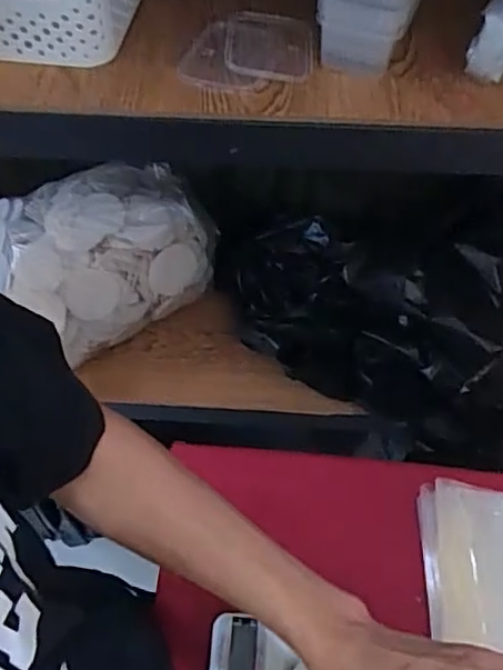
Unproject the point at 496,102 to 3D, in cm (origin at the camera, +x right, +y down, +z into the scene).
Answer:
(21.7, -20.6, 56.4)

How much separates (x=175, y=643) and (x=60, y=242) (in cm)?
52.5

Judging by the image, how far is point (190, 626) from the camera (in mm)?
588

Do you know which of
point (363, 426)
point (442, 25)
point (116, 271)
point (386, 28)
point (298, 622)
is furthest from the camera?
point (363, 426)

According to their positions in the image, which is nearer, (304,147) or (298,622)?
(298,622)

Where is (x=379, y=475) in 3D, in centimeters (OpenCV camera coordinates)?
(12.9, 14.1, 66.9)

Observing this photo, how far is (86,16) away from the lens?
550mm

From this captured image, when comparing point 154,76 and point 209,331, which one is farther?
point 209,331

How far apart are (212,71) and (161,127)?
0.086 m

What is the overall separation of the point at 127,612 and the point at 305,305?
0.509 m

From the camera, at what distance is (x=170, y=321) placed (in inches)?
40.94

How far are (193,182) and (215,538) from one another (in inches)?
25.80

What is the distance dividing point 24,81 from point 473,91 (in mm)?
412

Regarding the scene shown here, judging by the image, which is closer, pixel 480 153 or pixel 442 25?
pixel 480 153

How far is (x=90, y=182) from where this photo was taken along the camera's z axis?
90.5 centimetres

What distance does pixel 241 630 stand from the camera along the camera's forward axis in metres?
0.580

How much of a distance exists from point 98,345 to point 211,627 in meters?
0.478

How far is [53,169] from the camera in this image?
950 millimetres

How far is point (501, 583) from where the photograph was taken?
617 mm

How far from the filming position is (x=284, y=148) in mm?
567

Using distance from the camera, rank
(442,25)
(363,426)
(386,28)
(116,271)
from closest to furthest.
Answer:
(386,28) < (442,25) < (116,271) < (363,426)

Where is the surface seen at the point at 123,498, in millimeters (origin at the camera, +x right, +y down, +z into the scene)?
(-90, 114, 461)

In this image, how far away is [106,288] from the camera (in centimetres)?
88.4
